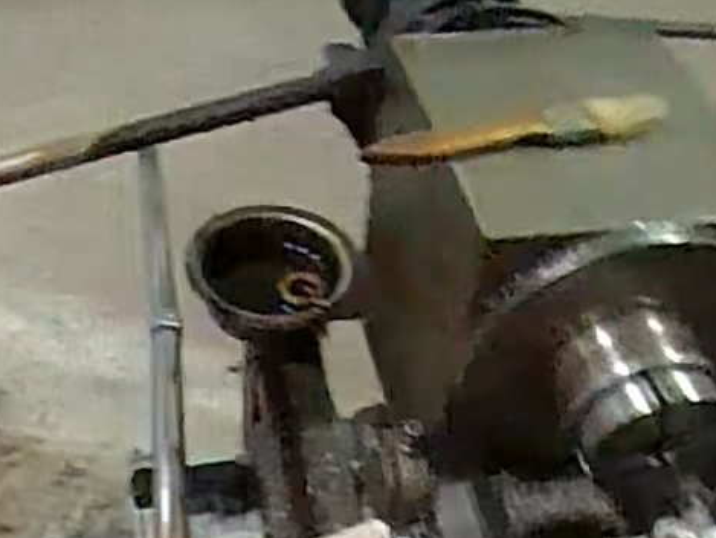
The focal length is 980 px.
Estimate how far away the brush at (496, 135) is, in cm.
46.0
